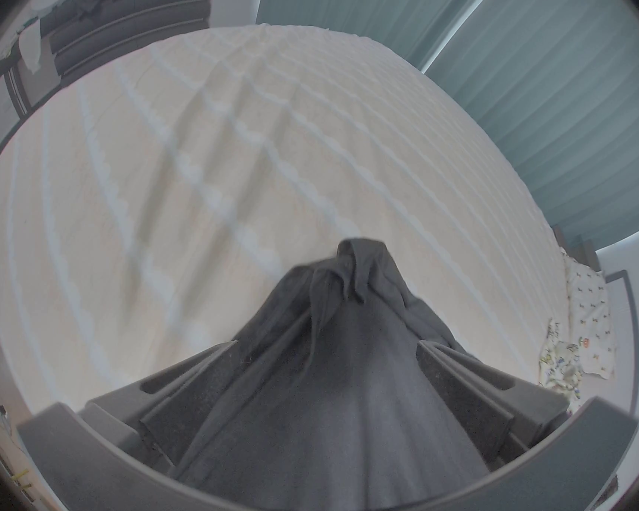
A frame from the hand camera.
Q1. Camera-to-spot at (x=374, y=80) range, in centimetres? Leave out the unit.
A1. 34.8

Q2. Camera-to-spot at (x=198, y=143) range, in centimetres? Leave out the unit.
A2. 15.6

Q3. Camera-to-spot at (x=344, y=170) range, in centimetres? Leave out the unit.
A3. 20.7

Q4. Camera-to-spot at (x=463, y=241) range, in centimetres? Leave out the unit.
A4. 24.5

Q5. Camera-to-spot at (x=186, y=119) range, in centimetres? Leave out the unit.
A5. 15.9

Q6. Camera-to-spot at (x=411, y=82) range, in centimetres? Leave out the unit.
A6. 46.2

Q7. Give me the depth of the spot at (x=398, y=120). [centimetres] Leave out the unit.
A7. 30.2

